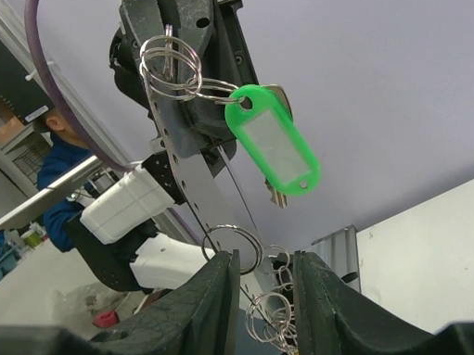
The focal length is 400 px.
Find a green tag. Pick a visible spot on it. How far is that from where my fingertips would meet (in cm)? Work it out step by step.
Where the fingertips would meet: pixel (266, 257), depth: about 14.9 cm
Green tag: pixel (274, 142), depth: about 15.3 cm
Ahead = object depth - fingertip depth = 15.3 - 14.9 = 0.4 cm
Right of the fingertips: about 0.3 cm
Down from the fingertips: about -4.3 cm
Straight-line distance = sqrt(ahead^2 + right^2 + down^2) = sqrt(0.4^2 + 0.3^2 + (-4.3)^2) = 4.3 cm
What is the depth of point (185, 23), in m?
0.225
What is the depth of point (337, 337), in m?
0.071
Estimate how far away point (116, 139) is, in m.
0.729
